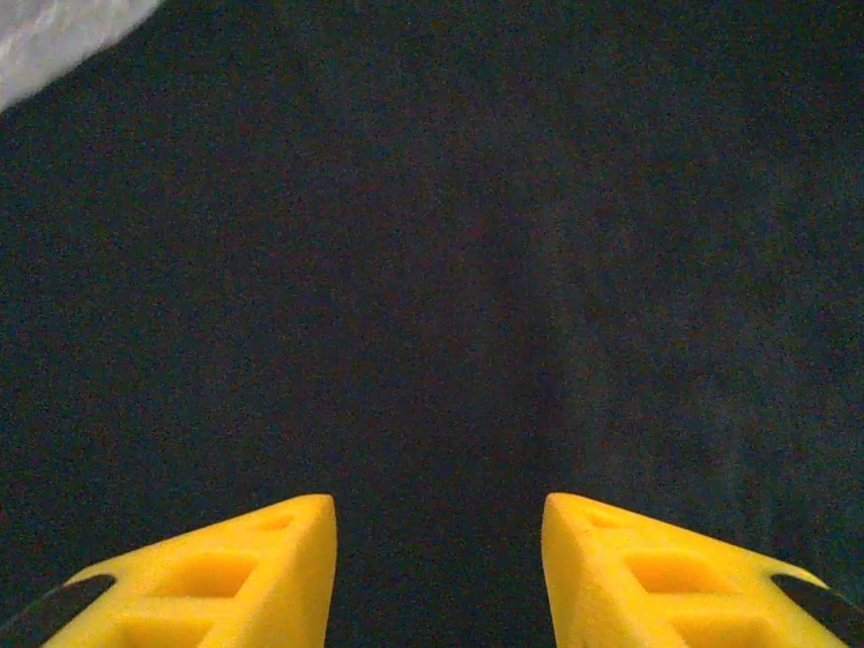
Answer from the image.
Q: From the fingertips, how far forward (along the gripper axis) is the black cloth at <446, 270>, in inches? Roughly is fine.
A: 3 in ahead.
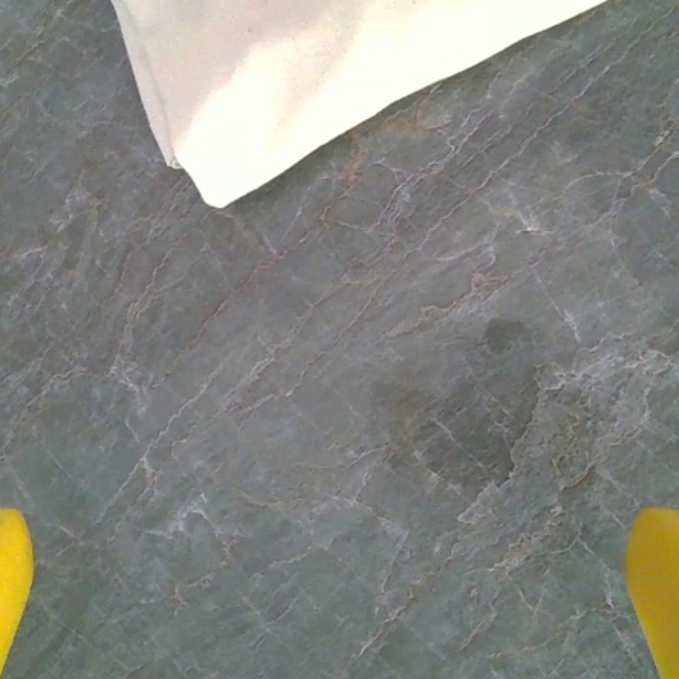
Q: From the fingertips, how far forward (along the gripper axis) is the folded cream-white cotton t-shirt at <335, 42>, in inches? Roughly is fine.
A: 7 in ahead.
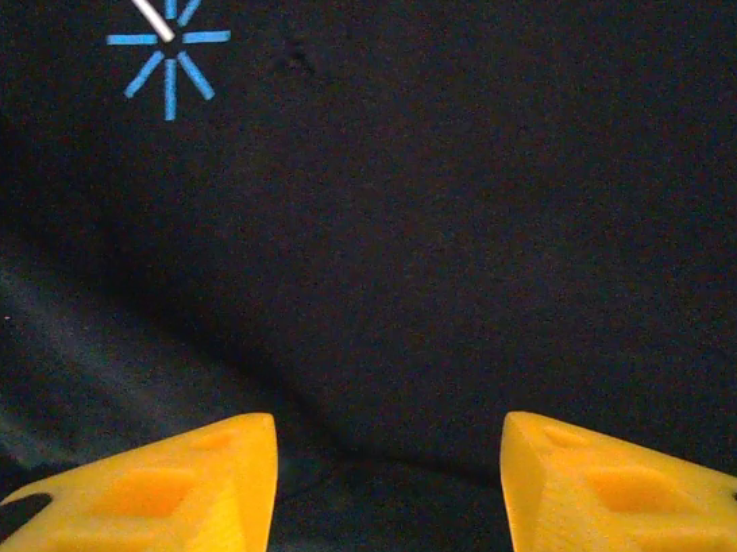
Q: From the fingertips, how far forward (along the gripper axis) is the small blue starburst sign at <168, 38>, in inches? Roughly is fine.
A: 5 in ahead.
